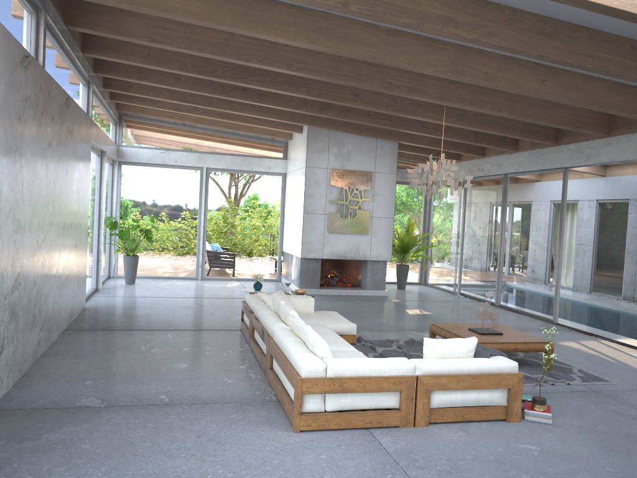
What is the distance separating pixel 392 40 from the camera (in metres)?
6.30

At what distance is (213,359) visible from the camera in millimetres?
6177

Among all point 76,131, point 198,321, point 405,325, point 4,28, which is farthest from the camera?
point 405,325

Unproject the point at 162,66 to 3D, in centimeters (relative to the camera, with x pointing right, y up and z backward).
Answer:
(-225, 247, -793)

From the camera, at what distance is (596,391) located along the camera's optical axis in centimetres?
575

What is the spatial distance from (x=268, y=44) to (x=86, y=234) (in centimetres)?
416

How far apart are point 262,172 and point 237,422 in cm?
962

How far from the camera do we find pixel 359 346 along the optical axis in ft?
23.4

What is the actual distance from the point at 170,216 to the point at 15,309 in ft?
26.8

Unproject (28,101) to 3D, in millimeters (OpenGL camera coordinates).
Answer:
(-2661, 1261, -5070)

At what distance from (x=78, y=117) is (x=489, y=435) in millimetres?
6468

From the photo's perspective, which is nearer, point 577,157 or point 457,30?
point 457,30

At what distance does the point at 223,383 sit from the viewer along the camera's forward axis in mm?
5326

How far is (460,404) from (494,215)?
7.82m

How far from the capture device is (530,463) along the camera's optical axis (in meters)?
3.89

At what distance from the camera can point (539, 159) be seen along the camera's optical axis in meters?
10.1

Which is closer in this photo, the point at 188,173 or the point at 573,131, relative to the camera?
the point at 573,131

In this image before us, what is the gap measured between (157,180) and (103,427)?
30.9 ft

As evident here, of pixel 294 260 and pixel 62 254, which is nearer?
pixel 62 254

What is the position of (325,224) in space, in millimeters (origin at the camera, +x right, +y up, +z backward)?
(139, 310, -11714)

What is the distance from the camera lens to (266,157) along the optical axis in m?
13.4

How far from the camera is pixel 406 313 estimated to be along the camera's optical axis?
32.5 ft

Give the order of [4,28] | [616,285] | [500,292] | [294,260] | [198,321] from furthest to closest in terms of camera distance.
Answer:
1. [616,285]
2. [294,260]
3. [500,292]
4. [198,321]
5. [4,28]
